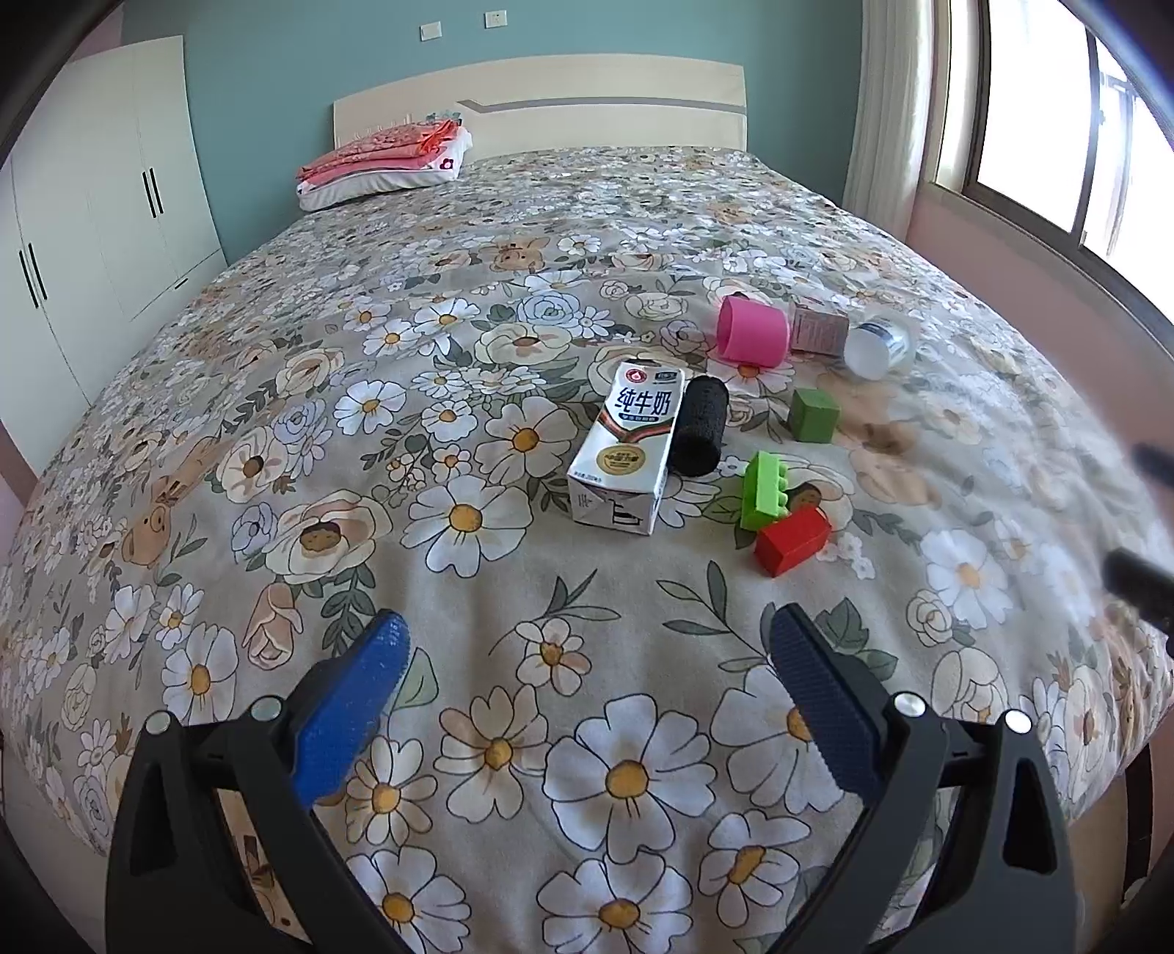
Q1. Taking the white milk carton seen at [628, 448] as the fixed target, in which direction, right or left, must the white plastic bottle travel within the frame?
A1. left

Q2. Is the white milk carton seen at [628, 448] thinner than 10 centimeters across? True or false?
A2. true

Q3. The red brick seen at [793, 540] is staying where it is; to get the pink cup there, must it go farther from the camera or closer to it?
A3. closer

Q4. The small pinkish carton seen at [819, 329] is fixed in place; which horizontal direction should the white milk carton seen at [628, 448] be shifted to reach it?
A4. right

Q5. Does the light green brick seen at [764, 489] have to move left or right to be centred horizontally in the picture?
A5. left

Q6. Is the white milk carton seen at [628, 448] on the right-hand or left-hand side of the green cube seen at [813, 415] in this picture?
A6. left

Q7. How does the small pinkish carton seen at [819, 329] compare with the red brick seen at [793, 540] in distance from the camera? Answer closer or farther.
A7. farther

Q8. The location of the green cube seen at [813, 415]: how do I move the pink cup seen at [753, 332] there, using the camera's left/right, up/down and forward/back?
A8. 2.2 centimeters to the right, 8.0 centimeters down, 5.7 centimeters back

